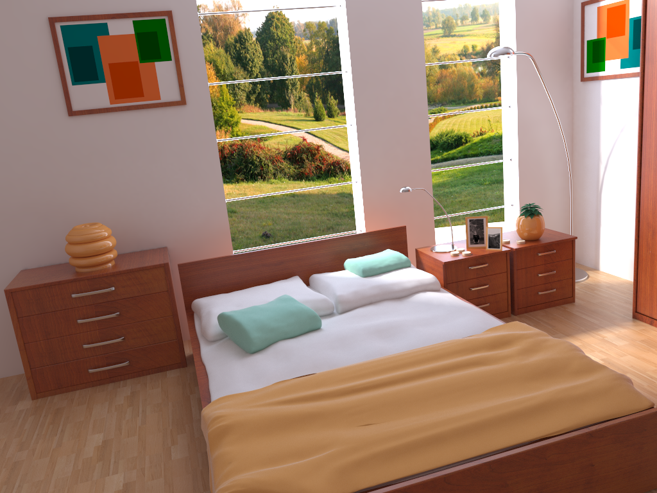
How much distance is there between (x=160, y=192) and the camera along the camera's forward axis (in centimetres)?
339

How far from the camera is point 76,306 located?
2.99 meters

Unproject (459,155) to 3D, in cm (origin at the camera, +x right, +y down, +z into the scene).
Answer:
(135, -94, 588)

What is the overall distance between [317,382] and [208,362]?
0.63 meters

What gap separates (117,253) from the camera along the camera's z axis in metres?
3.39

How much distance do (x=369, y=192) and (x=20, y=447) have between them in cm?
241

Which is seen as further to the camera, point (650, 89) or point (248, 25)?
point (248, 25)

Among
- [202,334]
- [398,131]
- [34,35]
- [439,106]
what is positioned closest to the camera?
[202,334]

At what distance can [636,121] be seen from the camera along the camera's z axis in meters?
3.58

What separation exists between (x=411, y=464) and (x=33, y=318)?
219 cm

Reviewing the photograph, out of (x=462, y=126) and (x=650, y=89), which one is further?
(x=462, y=126)

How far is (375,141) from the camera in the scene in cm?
371

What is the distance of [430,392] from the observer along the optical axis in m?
2.02

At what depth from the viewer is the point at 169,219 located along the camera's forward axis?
3437mm

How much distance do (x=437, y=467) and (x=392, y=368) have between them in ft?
1.91

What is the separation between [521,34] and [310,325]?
255 centimetres

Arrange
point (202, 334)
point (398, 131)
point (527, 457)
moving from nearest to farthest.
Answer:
point (527, 457), point (202, 334), point (398, 131)

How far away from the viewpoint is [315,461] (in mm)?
1702

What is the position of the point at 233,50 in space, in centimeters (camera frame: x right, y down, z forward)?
(-89, -183, 533)

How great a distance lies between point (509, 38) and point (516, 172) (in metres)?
0.93

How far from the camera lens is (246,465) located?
1740mm

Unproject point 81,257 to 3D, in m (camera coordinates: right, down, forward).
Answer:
(-1.33, 0.06, 3.07)

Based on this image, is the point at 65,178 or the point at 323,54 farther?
the point at 323,54
